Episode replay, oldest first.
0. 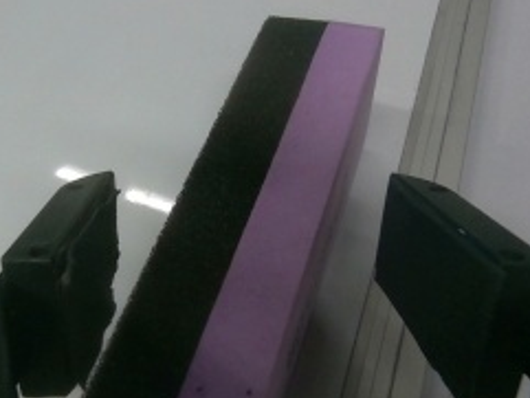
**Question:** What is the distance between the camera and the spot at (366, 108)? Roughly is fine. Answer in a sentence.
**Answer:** Measured from the camera, the spot at (366, 108) is 0.12 meters away.

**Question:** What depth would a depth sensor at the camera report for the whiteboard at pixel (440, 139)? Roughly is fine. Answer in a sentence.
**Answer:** In this image, the depth of the whiteboard at pixel (440, 139) is roughly 0.16 meters.

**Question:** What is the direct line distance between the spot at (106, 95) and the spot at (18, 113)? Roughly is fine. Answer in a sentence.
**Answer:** Measured point to point, the spot at (106, 95) and the spot at (18, 113) are 0.04 meters apart.

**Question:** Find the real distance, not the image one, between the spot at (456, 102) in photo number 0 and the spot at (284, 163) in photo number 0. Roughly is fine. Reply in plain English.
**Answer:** Straight-line distance, the spot at (456, 102) in photo number 0 to the spot at (284, 163) in photo number 0: 0.09 meters.

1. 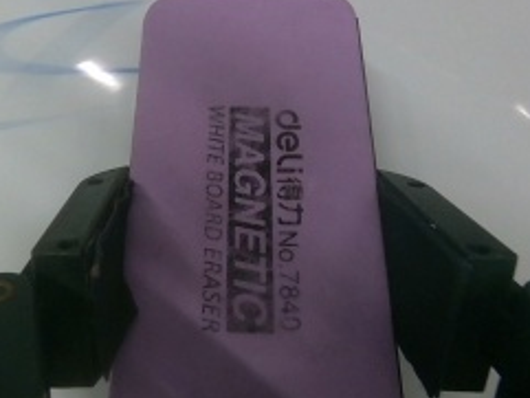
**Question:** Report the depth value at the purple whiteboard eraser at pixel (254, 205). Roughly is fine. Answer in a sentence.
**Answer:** The purple whiteboard eraser at pixel (254, 205) is at a depth of 0.09 meters.

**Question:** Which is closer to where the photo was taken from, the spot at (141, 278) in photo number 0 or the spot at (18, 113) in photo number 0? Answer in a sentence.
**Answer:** Out of the spot at (141, 278) in photo number 0 and the spot at (18, 113) in photo number 0, closest to the camera is the spot at (141, 278) in photo number 0.

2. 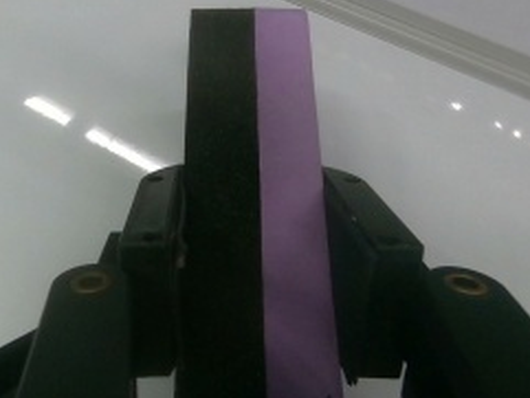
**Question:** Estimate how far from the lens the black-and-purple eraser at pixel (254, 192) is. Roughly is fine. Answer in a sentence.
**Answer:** The camera is separated from the black-and-purple eraser at pixel (254, 192) by 0.09 meters.

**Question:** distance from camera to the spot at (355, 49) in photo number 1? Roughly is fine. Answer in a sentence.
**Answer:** The photo places the spot at (355, 49) in photo number 1 at a depth of 0.10 meters.

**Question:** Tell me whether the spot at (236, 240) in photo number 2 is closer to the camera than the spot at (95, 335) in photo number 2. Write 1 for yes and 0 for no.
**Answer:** 0

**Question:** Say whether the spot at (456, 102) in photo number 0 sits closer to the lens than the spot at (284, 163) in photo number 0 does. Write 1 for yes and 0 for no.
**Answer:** 0

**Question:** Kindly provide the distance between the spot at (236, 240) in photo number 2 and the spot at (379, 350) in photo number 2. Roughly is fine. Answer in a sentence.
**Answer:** The Euclidean distance from the spot at (236, 240) in photo number 2 to the spot at (379, 350) in photo number 2 measures 0.03 meters.

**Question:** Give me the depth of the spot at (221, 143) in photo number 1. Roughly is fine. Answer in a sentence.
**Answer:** The camera is separated from the spot at (221, 143) in photo number 1 by 0.09 meters.

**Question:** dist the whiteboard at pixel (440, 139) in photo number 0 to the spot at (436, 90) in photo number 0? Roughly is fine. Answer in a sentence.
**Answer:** The distance from the whiteboard at pixel (440, 139) in photo number 0 to the spot at (436, 90) in photo number 0 is 0.02 meters.

